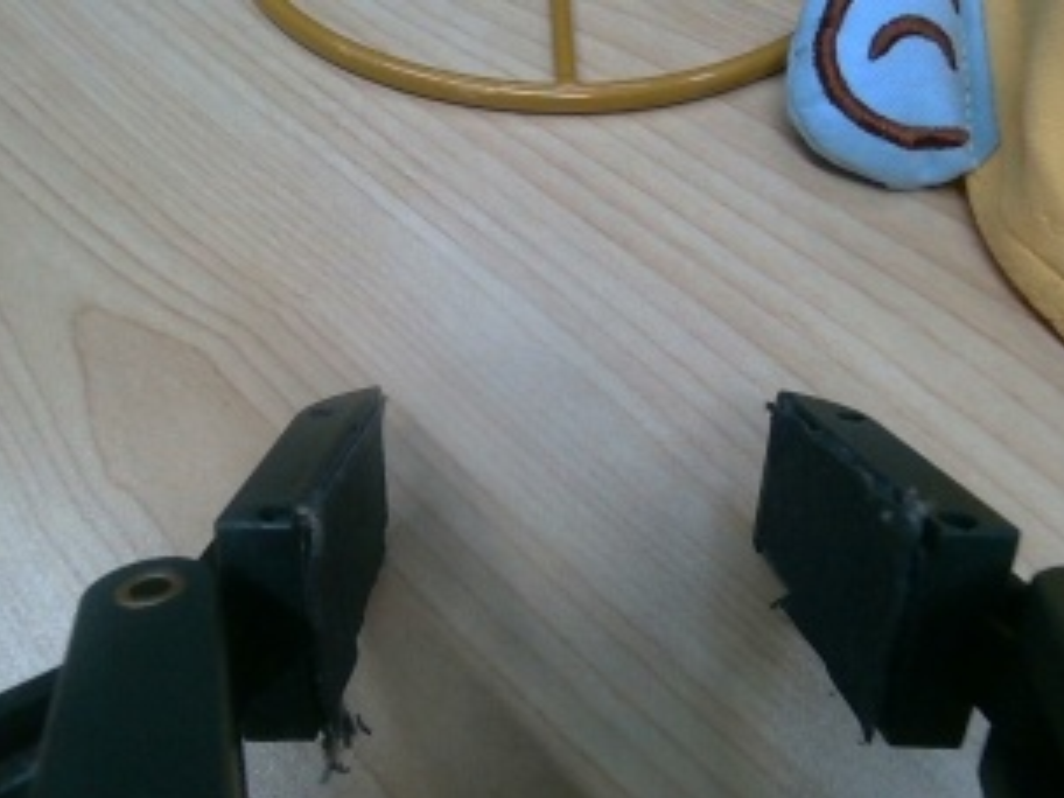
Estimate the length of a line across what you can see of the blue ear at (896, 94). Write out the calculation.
Real size: about 3.4 cm
Endpoints: (789, 94), (992, 94)
Apparent size = 992 - 789 = 203 px
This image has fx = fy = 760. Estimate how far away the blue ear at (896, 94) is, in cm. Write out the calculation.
Depth = focal length * real size / apparent size = 760 * 3.4 / 203 = 12.7 cm
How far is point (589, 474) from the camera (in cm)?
11.4
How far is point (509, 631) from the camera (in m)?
0.10
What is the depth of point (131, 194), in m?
0.14
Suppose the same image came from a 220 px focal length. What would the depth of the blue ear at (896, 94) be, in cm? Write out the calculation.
Depth = focal length * real size / apparent size = 220 * 3.4 / 203 = 3.7 cm
